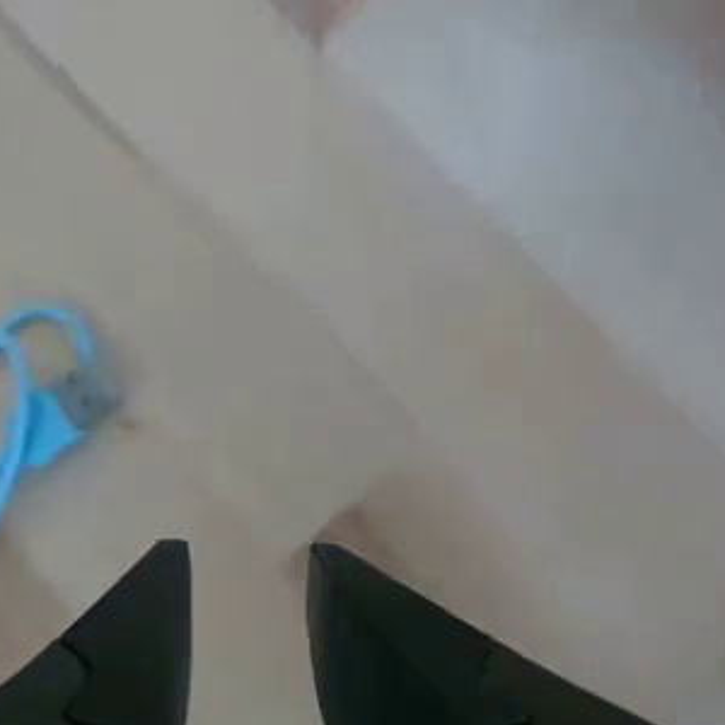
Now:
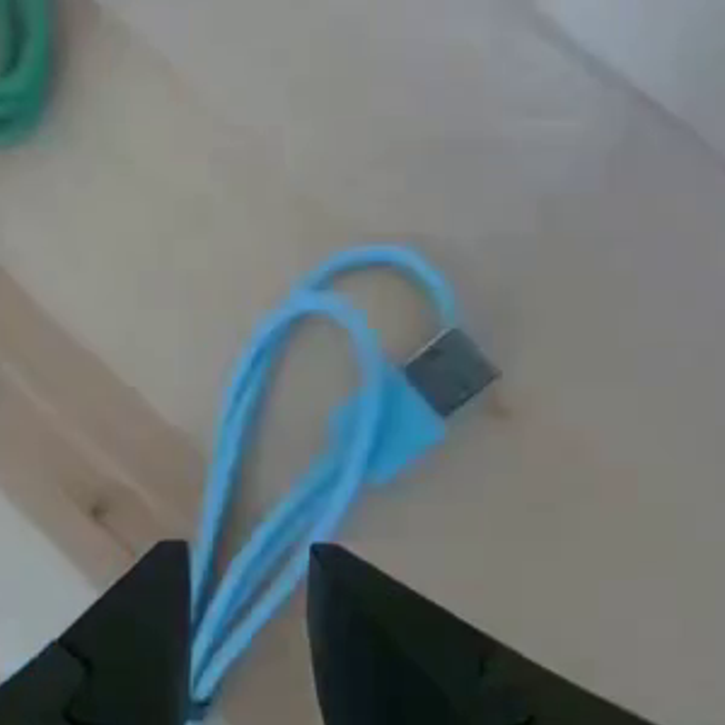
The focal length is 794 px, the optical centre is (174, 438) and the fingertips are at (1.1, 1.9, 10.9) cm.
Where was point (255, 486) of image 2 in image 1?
out of view
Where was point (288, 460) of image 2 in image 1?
out of view
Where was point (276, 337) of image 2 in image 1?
out of view
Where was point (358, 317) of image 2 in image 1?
[17, 351]
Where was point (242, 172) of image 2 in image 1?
out of view
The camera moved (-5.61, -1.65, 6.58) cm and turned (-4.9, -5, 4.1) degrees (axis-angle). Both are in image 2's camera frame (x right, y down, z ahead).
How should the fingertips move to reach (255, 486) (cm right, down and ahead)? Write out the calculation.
In image 1: out of view, so can't triangulate
Depth by eye: about 16.3 cm
Right of the camera = (x - centre x) * depth / focal length = (255 - 174) * 16.3 / 794 = 1.7 cm
Down from the camera = (y - centre y) * depth / focal length = (486 - 438) * 16.3 / 794 = 1.0 cm
Offset = (right, down, depth) - fingertips = (1.7, 1.0, 16.3) - (1.1, 1.9, 10.9) = (0.6, -0.9, 5.4) cm
Between the fingers? no
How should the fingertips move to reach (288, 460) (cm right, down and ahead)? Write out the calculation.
In image 1: out of view, so can't triangulate
Depth by eye: about 15.8 cm
Right of the camera = (x - centre x) * depth / focal length = (288 - 174) * 15.8 / 794 = 2.3 cm
Down from the camera = (y - centre y) * depth / focal length = (460 - 438) * 15.8 / 794 = 0.4 cm
Offset = (right, down, depth) - fingertips = (2.3, 0.4, 15.8) - (1.1, 1.9, 10.9) = (1.2, -1.5, 4.9) cm
Between the fingers? no
